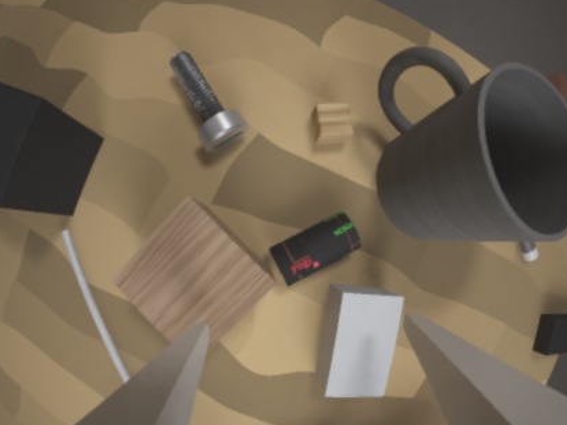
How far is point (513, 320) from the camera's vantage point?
0.691ft

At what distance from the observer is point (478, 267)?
0.690 ft

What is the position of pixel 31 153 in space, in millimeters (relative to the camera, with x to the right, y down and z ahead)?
(-132, -31, 125)

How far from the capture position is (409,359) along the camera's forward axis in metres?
0.20

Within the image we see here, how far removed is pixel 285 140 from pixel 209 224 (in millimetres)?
90

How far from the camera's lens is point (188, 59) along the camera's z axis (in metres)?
0.18

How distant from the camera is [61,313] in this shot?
0.18 m

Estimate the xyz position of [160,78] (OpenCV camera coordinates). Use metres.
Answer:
(-0.089, -0.097, 0.200)

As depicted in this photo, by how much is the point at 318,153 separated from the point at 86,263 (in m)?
0.18

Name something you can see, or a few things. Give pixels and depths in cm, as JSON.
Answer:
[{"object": "cube", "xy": [195, 274], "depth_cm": 13.8}, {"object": "bolt", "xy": [207, 106], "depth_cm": 18.0}, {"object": "battery", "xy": [316, 247], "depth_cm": 17.5}, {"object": "block", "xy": [357, 340], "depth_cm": 16.5}, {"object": "mug", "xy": [457, 165], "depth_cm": 11.4}]

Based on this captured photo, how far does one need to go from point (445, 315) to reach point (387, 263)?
67 mm

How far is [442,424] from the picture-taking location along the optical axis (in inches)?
7.85

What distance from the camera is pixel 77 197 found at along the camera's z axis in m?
0.19

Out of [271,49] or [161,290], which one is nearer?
[161,290]

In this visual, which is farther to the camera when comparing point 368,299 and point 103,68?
point 103,68

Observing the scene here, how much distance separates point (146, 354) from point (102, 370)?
0.04 metres

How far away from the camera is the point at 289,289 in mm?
198
